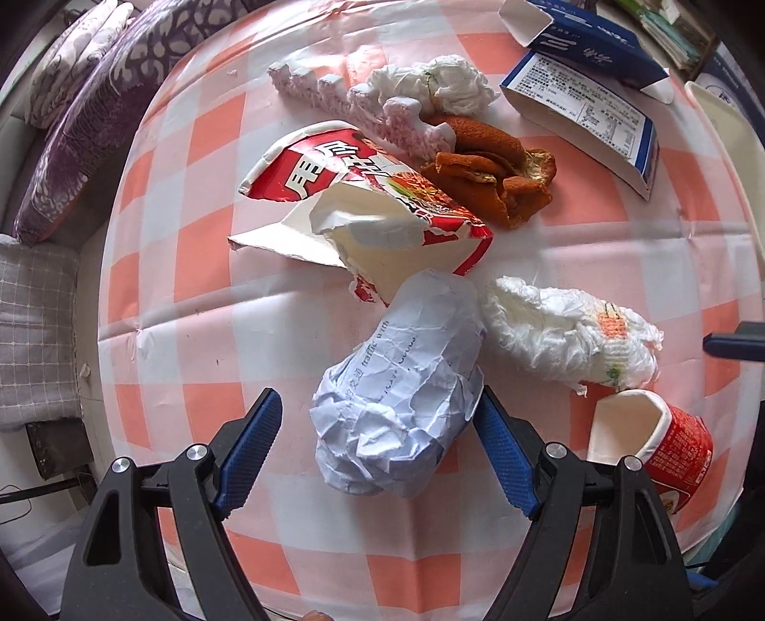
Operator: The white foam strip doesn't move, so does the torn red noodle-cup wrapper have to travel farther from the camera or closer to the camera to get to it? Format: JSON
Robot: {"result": "farther"}
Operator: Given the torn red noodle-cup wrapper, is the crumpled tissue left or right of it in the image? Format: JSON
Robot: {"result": "right"}
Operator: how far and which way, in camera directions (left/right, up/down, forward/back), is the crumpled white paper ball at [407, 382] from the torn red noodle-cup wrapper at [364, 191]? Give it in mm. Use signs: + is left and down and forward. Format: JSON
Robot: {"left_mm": -13, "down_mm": 57, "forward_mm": 2}
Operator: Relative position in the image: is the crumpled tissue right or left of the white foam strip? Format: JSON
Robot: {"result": "right"}
